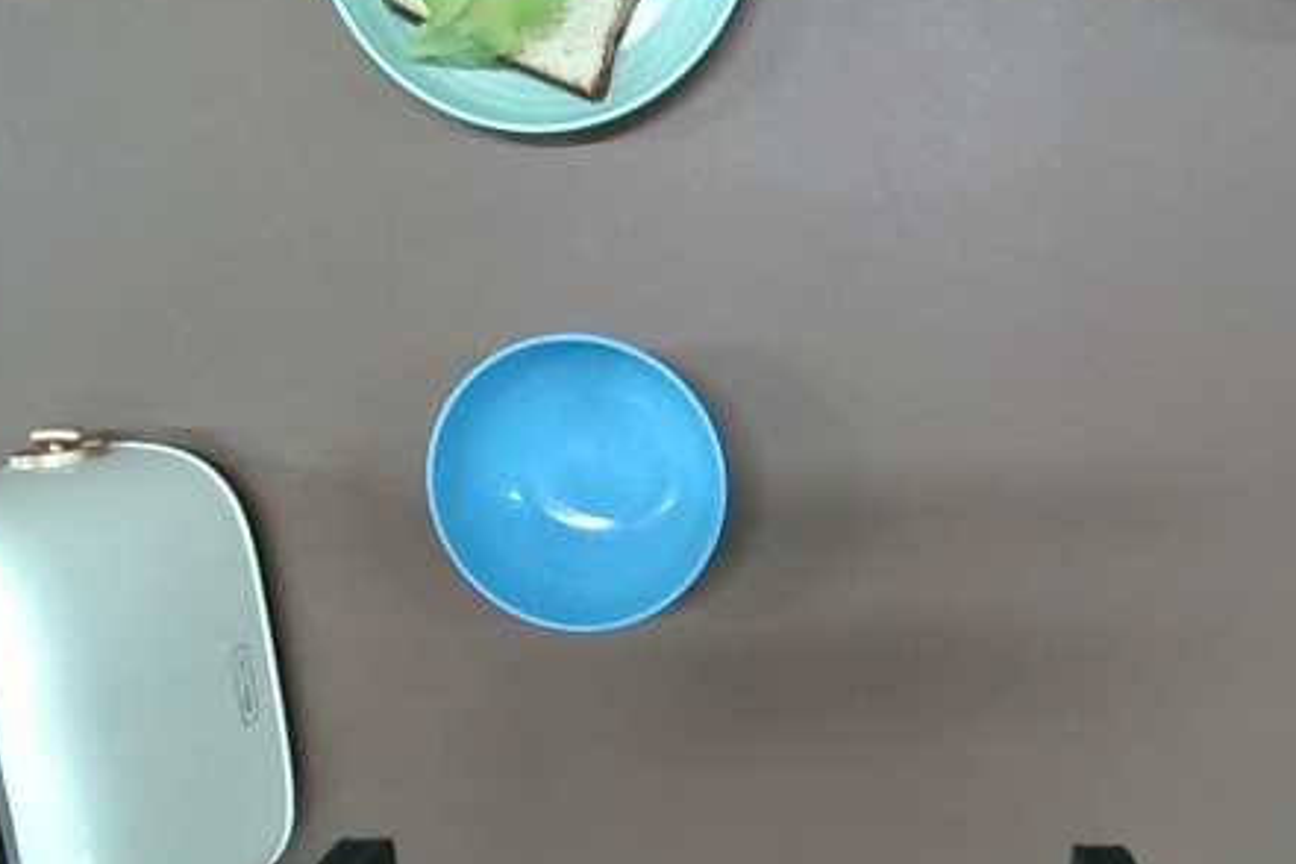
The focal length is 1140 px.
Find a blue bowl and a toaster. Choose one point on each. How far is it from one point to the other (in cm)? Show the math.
Blue bowl: at (574, 483), depth ≈ 54.8 cm
Toaster: at (66, 750), depth ≈ 42.1 cm
Offset in the image plane ≈ 19.0 cm
Depth offset = 54.8 − 42.1 = 12.7 cm
Straight-line distance = √(offset in the image plane² + depth offset²) = √(19.0² + 12.7²) = 22.9 cm
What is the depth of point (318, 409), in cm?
56.2
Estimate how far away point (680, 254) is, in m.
0.542
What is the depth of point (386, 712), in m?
0.586
